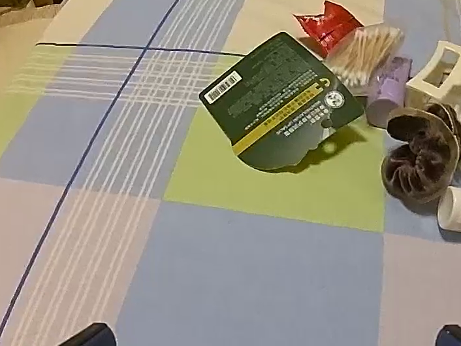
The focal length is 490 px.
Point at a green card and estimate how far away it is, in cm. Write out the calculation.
Position in the image: (283, 102)
Edges: (229, 142), (327, 66)
Size in the image = √((327 - 229)² + (142 - 66)²) = 124 px
True size ≈ 9.1 cm
Depth = focal length · true size / size in the image = 490 · 9.1 / 124 = 36.0 cm
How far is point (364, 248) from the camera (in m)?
0.296
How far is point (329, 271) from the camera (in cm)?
28.6
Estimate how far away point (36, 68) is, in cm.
40.8
